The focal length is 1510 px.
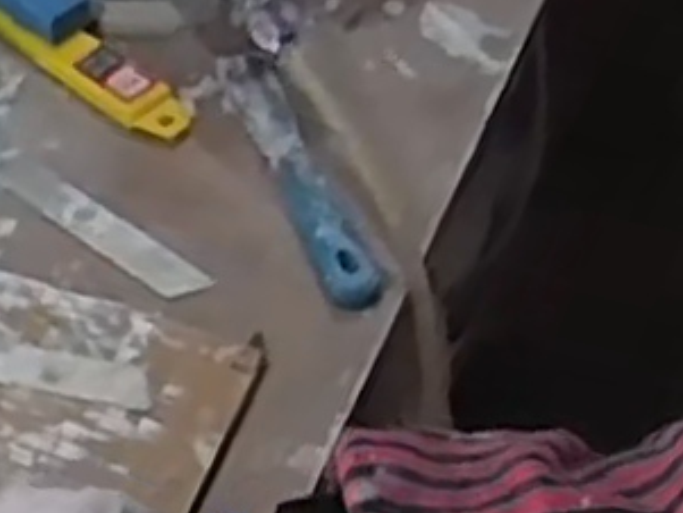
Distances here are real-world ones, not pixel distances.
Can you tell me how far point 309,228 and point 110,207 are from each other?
0.080 m

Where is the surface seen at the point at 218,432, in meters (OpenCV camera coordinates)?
(-0.043, 0.061, 0.520)

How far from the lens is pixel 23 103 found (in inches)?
24.66

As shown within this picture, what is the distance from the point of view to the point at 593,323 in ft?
8.406

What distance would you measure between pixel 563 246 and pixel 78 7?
1860mm

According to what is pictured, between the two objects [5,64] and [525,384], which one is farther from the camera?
[525,384]

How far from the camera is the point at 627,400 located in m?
2.636

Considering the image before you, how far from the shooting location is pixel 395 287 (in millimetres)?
582

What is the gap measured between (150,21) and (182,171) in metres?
0.089

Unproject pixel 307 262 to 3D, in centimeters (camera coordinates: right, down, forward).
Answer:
(-1.3, 0.2, 57.5)

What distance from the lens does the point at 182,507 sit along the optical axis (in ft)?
1.649

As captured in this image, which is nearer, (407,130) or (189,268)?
(189,268)

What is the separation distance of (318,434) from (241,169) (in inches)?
5.23

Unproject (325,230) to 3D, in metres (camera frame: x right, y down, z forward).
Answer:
(-0.006, -0.010, 0.578)

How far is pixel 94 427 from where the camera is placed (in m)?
0.517

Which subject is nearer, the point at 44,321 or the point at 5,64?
the point at 44,321

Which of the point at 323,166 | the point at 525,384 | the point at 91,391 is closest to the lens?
the point at 91,391

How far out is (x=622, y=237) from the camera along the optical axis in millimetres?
2463

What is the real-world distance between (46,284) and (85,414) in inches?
2.53

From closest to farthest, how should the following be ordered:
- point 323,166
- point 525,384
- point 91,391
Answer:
point 91,391, point 323,166, point 525,384

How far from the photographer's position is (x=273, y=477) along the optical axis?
51.5cm

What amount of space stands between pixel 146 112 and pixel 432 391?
0.164 m

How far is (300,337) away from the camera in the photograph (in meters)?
0.553
